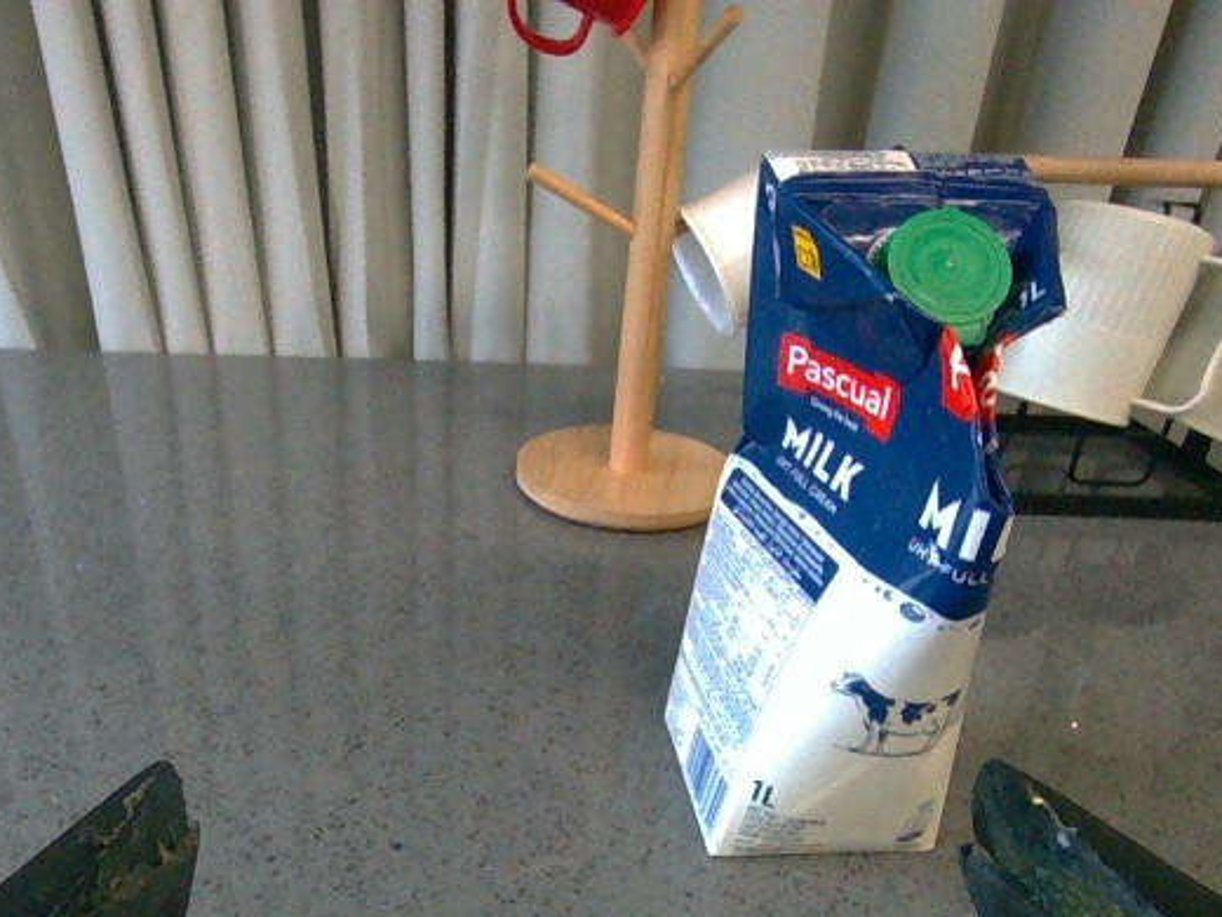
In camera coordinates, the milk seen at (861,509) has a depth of 9 inches.
